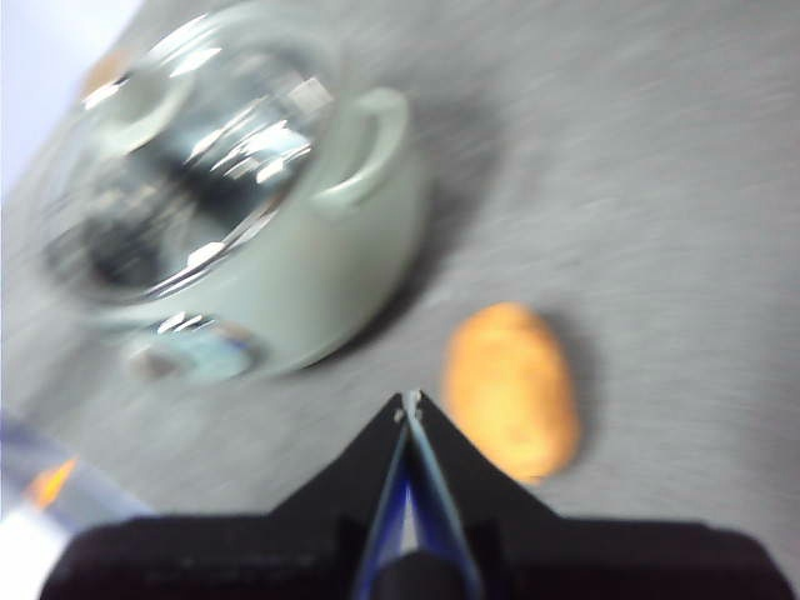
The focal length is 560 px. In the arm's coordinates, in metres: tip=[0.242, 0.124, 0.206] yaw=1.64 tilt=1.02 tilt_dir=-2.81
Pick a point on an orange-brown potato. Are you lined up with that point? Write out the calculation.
Orange-brown potato: pixel (506, 374)
Spot straight below the gripper: (558, 553)
Error right in the image: about -0.007 m
Error up in the image: about 0.078 m
Image right, in the arm's axes = (cos(yaw), sin(yaw)) = (cos(1.64), sin(1.64)) = (-0.069, 0.998)
Image up, in the arm's axes = (-sin(yaw), cos(yaw)) = (-0.998, -0.069)
Move = error right * image right + error up * image up = -0.007 * (-0.069, 0.998) + 0.078 * (-0.998, -0.069) = (-0.077, -0.012) m
New position = tip + move = (0.242, 0.124) + (-0.077, -0.012) = (0.165, 0.112) m
Distance to move = sqrt((-0.077)^2 + (-0.012)^2) = 0.078 m
Lined up (within 0.02 m)? 0.078 >= 0.02, so no
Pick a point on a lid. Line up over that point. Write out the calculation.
Lid: pixel (184, 155)
Spot straight below the gripper: (558, 553)
Error right in the image: about -0.234 m
Error up in the image: about 0.286 m
Image right, in the arm's axes = (cos(yaw), sin(yaw)) = (cos(1.64), sin(1.64)) = (-0.069, 0.998)
Image up, in the arm's axes = (-sin(yaw), cos(yaw)) = (-0.998, -0.069)
Move = error right * image right + error up * image up = -0.234 * (-0.069, 0.998) + 0.286 * (-0.998, -0.069) = (-0.269, -0.253) m
New position = tip + move = (0.242, 0.124) + (-0.269, -0.253) = (-0.027, -0.129) m
Distance to move = sqrt((-0.269)^2 + (-0.253)^2) = 0.369 m
Already lined up (within 0.02 m)? 0.369 >= 0.02, so no
